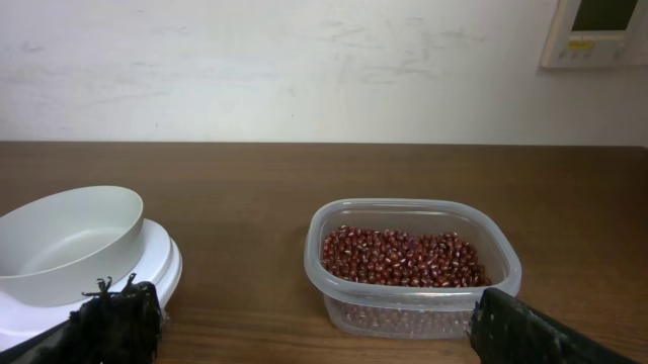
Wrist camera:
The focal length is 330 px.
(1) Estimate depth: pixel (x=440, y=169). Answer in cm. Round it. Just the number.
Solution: 53
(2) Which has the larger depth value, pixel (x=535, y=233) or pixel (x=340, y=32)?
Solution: pixel (x=340, y=32)
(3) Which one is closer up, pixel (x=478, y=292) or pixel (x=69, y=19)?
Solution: pixel (x=478, y=292)
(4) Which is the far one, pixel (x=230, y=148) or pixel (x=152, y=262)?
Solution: pixel (x=230, y=148)
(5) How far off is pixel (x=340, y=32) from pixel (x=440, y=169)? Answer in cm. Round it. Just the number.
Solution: 28
